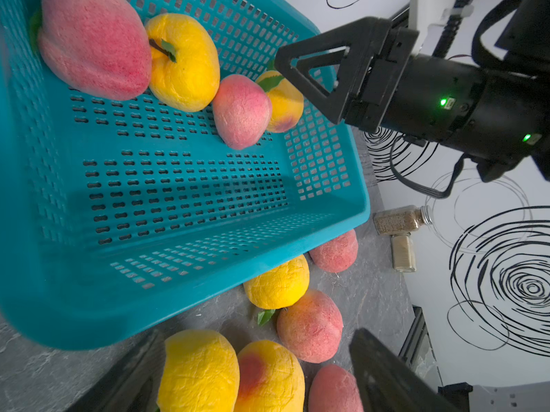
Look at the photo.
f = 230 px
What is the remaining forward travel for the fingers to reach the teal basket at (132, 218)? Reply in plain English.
Close to 0.119 meters.
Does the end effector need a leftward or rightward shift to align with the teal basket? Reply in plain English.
Left.
